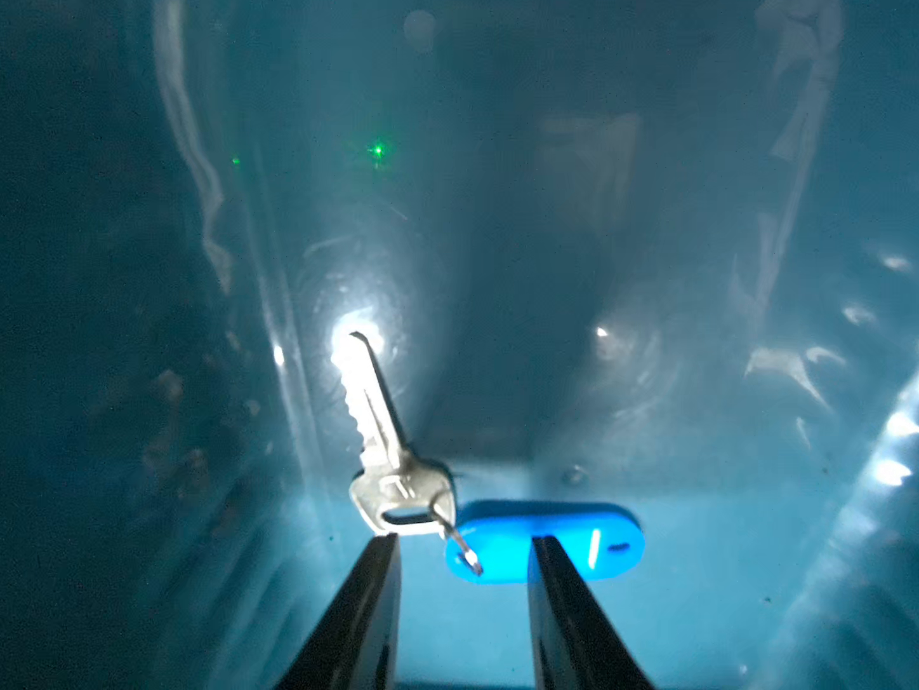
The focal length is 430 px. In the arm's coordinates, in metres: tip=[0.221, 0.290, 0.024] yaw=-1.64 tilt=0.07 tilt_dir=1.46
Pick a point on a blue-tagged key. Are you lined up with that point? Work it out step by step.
Blue-tagged key: pixel (597, 532)
Going straight down, the gripper lands at: (482, 517)
Error right in the image ≈ 0.027 m
Error up in the image ≈ -0.004 m
Image right, in the arm's axes = (cos(yaw), sin(yaw)) = (cos(-1.64), sin(-1.64)) = (-0.069, -0.998)
Image up, in the arm's axes = (-sin(yaw), cos(yaw)) = (0.998, -0.069)
Move = error right · image right + error up · image up = 0.027 · (-0.069, -0.998) + (-0.004) · (0.998, -0.069) = (-0.006, -0.027) m
Target = tip + move = (0.221, 0.290) + (-0.006, -0.027) = (0.215, 0.263) m
Distance to move = √((-0.006)² + (-0.027)²) = 0.028 m
Lined up (within 0.02 m)? 0.028 ≥ 0.02, so no
